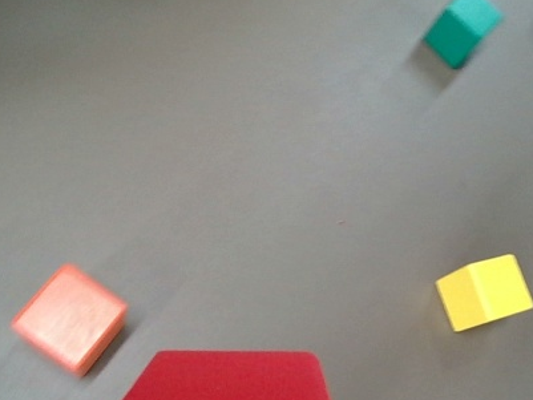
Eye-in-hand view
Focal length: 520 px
Input: To put a marker next to the yellow block at pixel 488,290 on the side farthest from the orange block at pixel 73,316, should it go on the right or left of the yellow block at pixel 488,290 in the photo? Return JSON.
Output: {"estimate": "right"}
Input: If something struck the green cube at pixel 469,17 on its right as seen in the photo, would the green cube at pixel 469,17 move toward the middle or the edge of the frame? Return JSON.
Output: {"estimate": "the middle"}
Input: In a Ken Burns effect going from the green cube at pixel 469,17 to the orange block at pixel 73,316, does the view drift right or left? Return JSON.
Output: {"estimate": "left"}
Input: Is it false that the yellow block at pixel 488,290 sits left of the photo's centre? Return JSON.
Output: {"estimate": "yes"}
